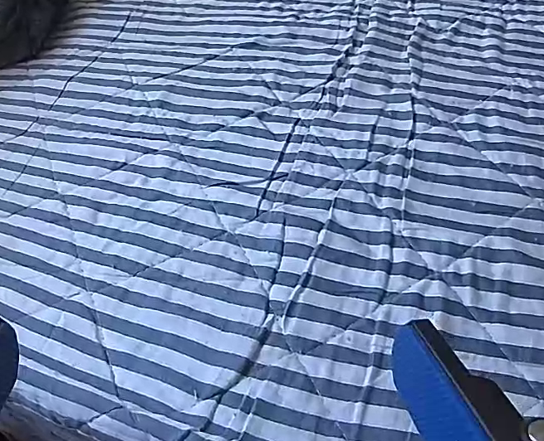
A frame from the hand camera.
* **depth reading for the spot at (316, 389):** 0.28 m
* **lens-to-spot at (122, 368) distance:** 0.30 m
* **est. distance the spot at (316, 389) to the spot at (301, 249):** 0.10 m
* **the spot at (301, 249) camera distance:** 0.34 m
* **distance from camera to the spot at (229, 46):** 0.53 m
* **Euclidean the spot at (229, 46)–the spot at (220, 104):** 0.10 m
